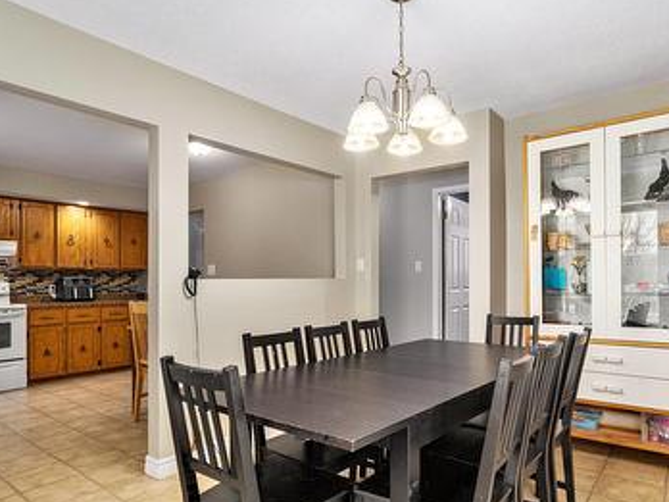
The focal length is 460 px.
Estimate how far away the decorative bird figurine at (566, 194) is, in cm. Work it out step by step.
Opposite edges: (555, 180), (555, 210)
True size ≈ 20.5 cm
Size in the image = 210 − 180 = 30 px
Depth = focal length × true size ÷ size in the image = 460 × 20.5 ÷ 30 = 314.3 cm
